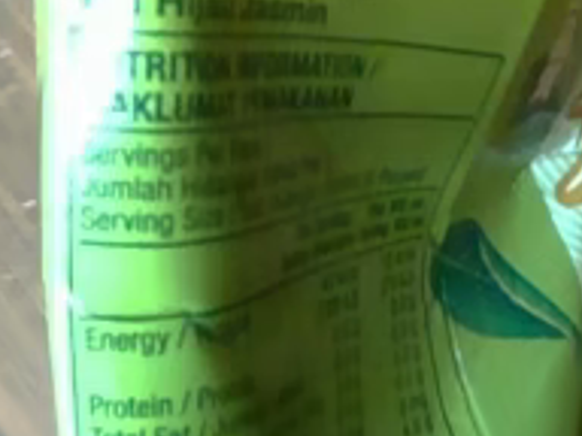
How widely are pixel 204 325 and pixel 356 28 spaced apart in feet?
0.079

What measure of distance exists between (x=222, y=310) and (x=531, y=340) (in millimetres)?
32

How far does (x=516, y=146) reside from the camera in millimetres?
86

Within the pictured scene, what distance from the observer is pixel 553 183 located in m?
0.088

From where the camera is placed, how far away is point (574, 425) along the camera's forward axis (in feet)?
0.273

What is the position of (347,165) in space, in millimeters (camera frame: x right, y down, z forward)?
(4, -4, 73)

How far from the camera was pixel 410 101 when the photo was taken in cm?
7.6

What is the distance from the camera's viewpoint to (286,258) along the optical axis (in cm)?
6.8

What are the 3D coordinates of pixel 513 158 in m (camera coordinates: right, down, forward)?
(0.020, -0.005, 0.086)

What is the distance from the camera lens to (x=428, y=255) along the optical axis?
80 millimetres

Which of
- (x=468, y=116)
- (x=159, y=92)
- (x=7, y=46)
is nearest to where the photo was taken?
(x=159, y=92)

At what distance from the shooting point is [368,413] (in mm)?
75

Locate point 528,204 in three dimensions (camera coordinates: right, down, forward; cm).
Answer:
(2.1, -0.1, 8.6)

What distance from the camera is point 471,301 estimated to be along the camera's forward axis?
0.269ft

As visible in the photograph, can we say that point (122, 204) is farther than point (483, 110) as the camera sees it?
No

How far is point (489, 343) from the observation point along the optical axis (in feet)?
0.268

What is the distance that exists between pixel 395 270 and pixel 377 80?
0.051ft

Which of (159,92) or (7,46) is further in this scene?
(7,46)

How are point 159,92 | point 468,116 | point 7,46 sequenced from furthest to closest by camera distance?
1. point 7,46
2. point 468,116
3. point 159,92

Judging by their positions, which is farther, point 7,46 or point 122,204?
point 7,46

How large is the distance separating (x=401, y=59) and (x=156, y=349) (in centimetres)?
2.9

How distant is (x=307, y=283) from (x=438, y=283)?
0.015 m

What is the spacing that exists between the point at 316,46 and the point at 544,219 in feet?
0.100
